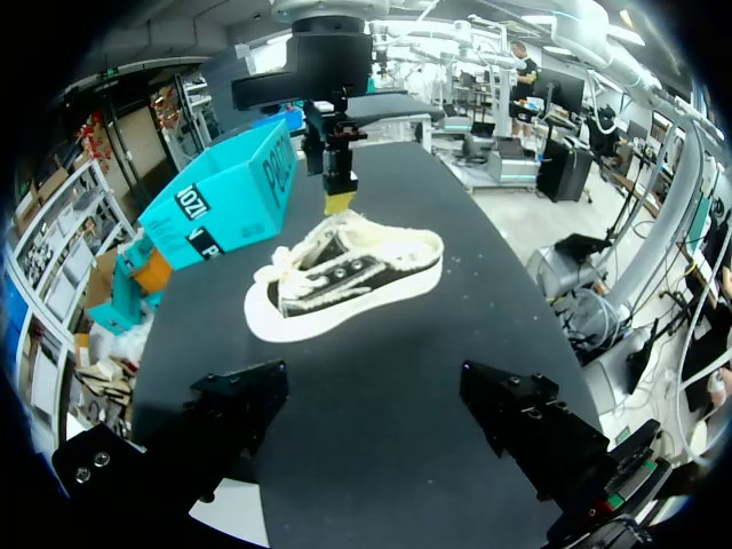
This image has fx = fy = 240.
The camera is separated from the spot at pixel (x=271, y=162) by 410 millimeters.
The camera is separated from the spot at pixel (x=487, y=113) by 2897 millimeters.
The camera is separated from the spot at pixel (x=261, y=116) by 1291 millimeters.
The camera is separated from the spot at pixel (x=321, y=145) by 256 millimeters.
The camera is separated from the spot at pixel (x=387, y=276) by 257 millimeters.
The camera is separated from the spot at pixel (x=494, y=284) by 301 millimeters.
